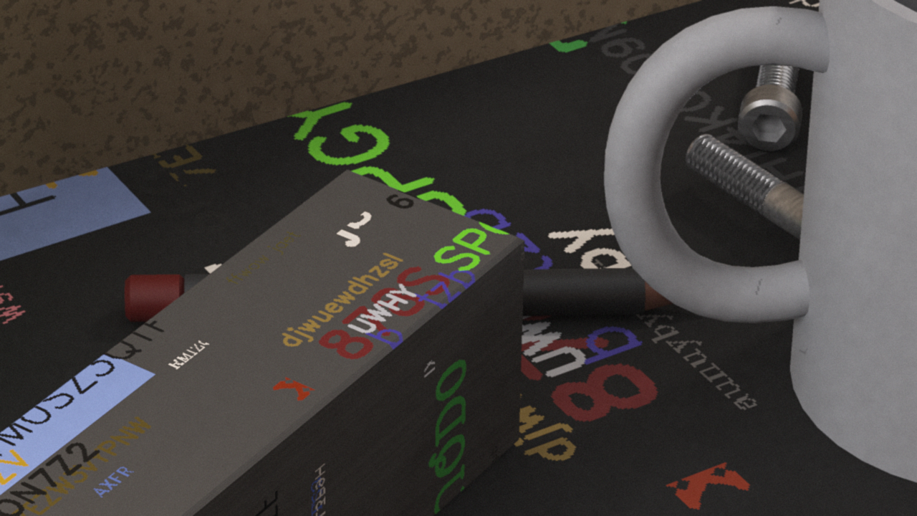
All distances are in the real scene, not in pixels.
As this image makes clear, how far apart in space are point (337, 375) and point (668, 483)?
0.078 metres

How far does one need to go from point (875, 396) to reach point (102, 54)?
17.0 centimetres

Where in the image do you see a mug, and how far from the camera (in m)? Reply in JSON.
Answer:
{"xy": [842, 211], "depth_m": 0.627}

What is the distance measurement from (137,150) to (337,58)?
46 mm

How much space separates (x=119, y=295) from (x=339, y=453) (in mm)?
104

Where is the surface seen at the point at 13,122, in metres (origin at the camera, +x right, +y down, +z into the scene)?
(-0.086, -0.026, 0.706)

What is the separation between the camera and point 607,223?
709mm

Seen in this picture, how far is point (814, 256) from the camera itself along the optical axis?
642mm

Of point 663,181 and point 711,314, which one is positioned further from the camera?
point 663,181

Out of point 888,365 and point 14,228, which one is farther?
point 14,228

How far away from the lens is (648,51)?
29.96 inches

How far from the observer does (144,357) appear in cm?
59.5

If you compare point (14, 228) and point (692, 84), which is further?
point (14, 228)

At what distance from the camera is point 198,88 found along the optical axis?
2.374 feet

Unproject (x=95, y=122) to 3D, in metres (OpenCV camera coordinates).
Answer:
(-0.071, -0.026, 0.716)

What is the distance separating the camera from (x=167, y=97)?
72.1 cm

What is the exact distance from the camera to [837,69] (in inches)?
24.29

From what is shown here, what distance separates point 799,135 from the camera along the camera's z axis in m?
0.735
